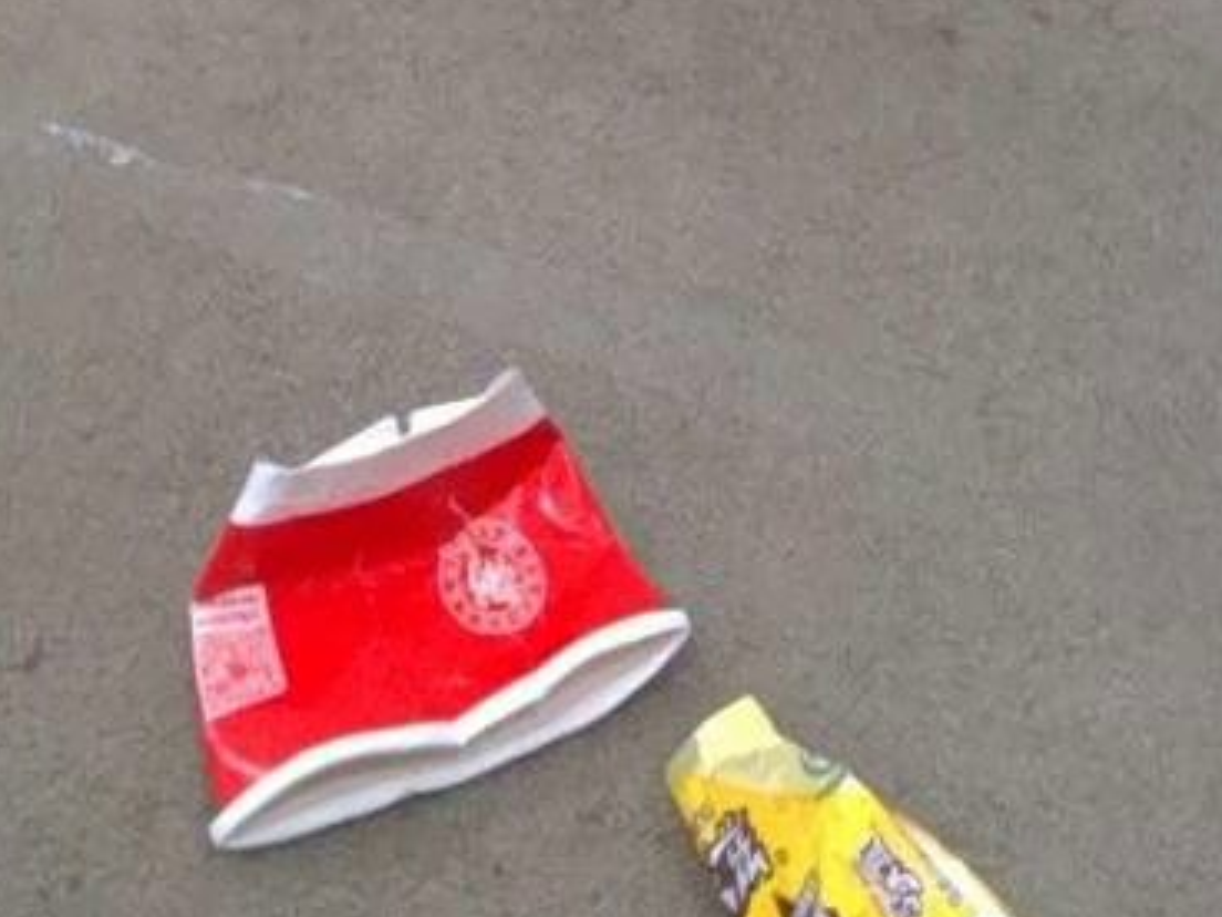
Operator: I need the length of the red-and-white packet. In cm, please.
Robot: 15.2
